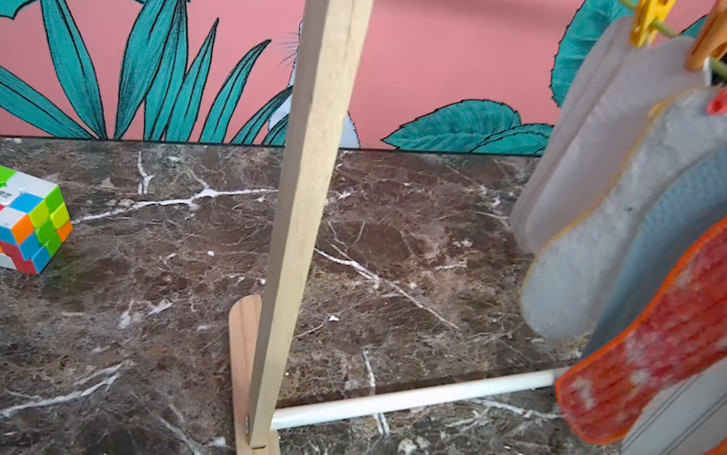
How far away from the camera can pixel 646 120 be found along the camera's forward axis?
0.977 ft

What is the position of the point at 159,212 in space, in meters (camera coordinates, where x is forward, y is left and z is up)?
(0.425, 0.213, 0.015)

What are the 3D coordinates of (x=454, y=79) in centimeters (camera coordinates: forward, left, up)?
(61.9, -12.7, 19.5)

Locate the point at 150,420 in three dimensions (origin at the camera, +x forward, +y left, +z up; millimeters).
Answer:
(289, 156, -132)

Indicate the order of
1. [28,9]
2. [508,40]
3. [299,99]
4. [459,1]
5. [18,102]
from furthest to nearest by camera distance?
[508,40] → [459,1] → [18,102] → [28,9] → [299,99]

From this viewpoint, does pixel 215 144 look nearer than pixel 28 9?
No

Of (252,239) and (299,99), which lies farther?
(252,239)

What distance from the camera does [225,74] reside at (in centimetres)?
50.9

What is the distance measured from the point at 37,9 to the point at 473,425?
0.55 m

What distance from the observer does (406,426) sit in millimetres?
340

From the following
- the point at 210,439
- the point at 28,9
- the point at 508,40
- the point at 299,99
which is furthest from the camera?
the point at 508,40

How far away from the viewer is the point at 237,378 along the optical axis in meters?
0.32

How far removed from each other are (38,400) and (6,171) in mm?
185

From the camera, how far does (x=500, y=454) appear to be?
347 mm

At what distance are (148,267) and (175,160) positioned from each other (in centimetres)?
15.4

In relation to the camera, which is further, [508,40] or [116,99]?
[508,40]

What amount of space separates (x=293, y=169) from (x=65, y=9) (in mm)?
429

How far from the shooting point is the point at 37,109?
18.12 inches

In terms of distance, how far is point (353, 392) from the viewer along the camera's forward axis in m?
0.35

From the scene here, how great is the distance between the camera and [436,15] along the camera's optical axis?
21.70 inches

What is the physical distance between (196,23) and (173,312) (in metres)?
0.30

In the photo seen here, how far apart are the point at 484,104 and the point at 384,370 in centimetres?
44.5

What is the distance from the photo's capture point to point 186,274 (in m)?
0.38
